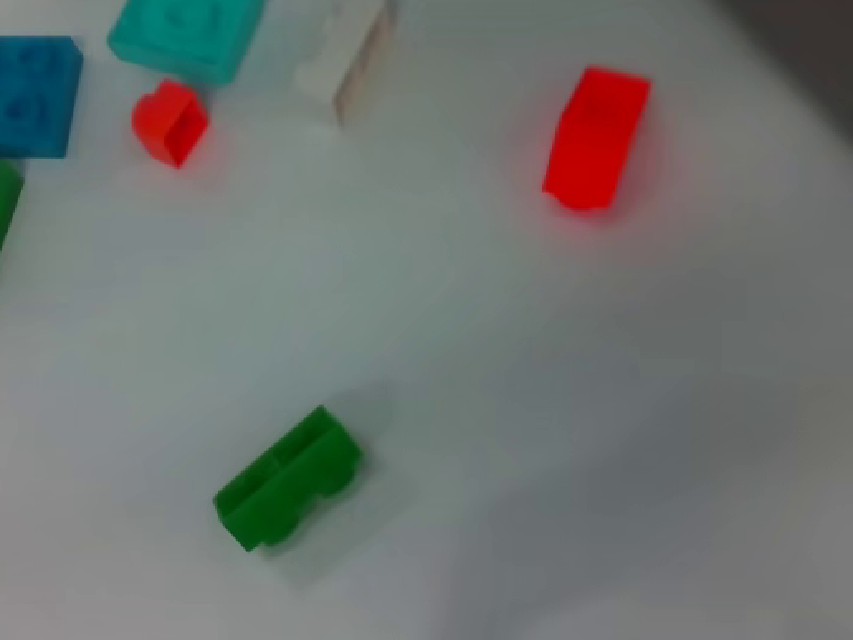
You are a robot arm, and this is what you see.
The real-world length of the red block at (x=600, y=118) comes to approximately 3.2 centimeters.
A grasp on the red block at (x=600, y=118) requires a jaw opening of about 1.7 centimeters.
Of the blue tile at (x=14, y=85) and the red block at (x=600, y=118), the shallower in depth is the red block.
The z-distance from the camera to the teal block at (x=189, y=19) is 26.3 centimeters.
